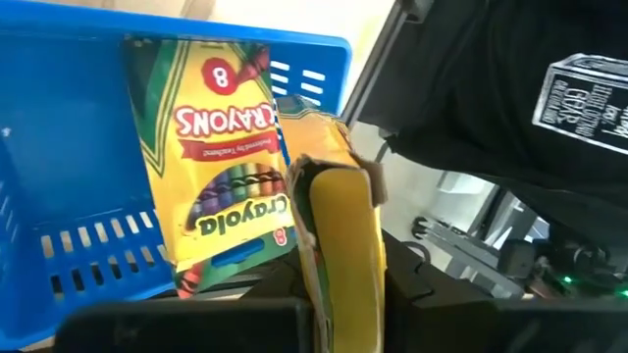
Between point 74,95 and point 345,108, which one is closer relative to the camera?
point 74,95

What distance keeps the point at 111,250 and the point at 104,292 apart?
2.4 cm

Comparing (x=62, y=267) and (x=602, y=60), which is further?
(x=602, y=60)

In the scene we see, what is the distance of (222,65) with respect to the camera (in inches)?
5.46

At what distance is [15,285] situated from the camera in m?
0.117

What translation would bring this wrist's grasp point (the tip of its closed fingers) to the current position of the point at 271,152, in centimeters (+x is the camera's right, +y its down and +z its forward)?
(-3.2, -3.3, 4.9)

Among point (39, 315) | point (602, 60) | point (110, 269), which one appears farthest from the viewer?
point (602, 60)

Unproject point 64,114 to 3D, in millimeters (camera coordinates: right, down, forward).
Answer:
(-109, -28, 136)

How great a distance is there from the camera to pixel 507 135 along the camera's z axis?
0.497m

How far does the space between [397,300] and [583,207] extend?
49.3cm

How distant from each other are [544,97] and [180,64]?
0.503 metres

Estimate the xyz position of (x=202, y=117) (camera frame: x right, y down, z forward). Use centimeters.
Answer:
(-4.9, -2.7, 13.6)

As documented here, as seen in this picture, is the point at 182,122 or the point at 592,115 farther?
the point at 592,115

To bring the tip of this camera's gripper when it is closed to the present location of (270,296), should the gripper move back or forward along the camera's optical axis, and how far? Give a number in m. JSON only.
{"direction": "back", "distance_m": 0.051}

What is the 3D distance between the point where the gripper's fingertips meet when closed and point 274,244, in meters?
0.066

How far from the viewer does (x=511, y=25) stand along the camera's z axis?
1.602ft

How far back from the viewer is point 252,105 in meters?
0.150

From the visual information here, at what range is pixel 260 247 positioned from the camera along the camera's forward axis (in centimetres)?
16.0

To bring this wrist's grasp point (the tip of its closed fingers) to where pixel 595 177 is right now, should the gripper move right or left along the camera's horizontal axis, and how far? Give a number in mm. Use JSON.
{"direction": "right", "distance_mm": 353}

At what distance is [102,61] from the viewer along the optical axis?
0.136m

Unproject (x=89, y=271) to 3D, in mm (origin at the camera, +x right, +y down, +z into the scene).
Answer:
(-99, 40, 138)

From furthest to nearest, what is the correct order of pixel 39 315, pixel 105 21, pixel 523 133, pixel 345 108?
pixel 523 133 > pixel 345 108 > pixel 39 315 > pixel 105 21

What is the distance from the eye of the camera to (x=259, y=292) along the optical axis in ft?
0.199

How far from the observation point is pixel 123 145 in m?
0.157

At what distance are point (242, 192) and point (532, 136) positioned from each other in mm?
482

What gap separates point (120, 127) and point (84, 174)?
0.091 feet

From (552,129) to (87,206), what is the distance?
1.768 feet
